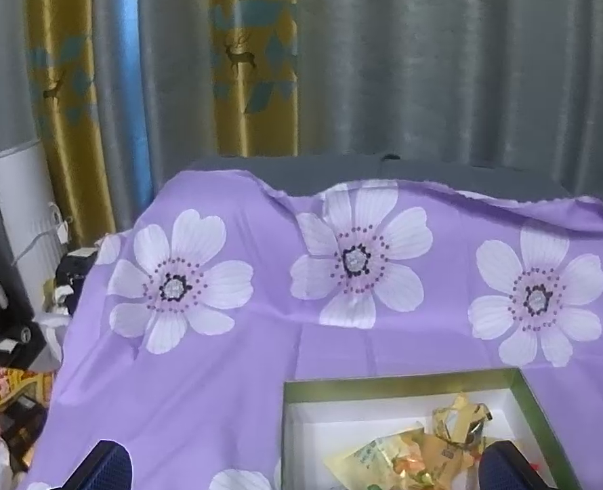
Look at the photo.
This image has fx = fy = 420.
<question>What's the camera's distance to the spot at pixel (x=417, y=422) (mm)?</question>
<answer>Its depth is about 419 mm.</answer>
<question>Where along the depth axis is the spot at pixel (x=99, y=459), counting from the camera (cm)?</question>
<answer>Around 8.5 cm.</answer>
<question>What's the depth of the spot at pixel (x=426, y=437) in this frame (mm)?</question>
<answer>371 mm.</answer>
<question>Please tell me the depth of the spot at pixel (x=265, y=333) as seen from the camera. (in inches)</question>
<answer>22.9 in from the camera.</answer>
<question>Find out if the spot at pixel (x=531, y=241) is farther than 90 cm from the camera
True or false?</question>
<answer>false</answer>
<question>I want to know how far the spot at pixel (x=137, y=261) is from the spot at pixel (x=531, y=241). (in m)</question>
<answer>Roughly 0.622 m.</answer>
